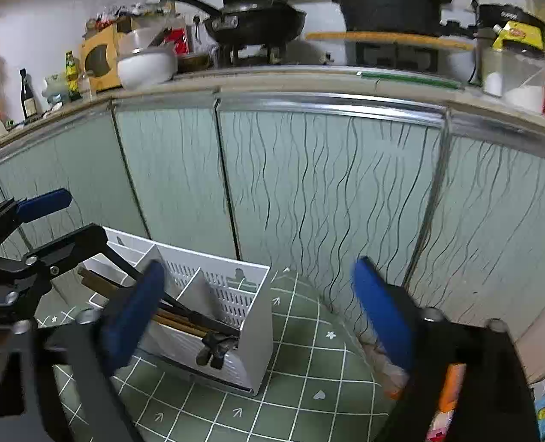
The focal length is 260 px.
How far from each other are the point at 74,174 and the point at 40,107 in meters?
0.605

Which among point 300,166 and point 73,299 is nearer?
point 300,166

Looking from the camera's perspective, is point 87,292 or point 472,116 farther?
point 87,292

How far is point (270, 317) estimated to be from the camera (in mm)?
290

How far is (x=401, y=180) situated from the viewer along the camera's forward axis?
416 millimetres

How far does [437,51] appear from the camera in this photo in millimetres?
473

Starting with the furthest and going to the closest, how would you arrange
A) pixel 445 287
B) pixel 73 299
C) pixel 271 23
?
pixel 73 299 > pixel 271 23 > pixel 445 287

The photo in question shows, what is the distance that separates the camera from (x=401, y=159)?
0.396 m

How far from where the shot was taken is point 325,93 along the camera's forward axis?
39.7cm

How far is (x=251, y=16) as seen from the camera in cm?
53.6

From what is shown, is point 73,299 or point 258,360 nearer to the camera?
point 258,360

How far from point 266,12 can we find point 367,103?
1.400 feet

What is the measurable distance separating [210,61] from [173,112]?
1.297 feet

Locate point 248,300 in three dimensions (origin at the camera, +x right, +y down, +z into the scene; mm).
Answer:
(-26, 88, 280)

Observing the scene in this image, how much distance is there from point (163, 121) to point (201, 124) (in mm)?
137

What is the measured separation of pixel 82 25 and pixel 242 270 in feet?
4.776

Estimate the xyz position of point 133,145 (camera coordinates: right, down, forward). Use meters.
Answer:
(-0.442, -0.233, 0.727)

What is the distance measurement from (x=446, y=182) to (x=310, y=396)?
0.380 meters

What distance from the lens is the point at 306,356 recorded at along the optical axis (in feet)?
1.134

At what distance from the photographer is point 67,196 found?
186mm

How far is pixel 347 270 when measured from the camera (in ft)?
1.922

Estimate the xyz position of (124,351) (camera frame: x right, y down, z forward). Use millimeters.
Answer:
(-48, 45, 70)

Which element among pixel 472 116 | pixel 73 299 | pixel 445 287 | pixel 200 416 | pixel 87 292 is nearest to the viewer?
pixel 200 416
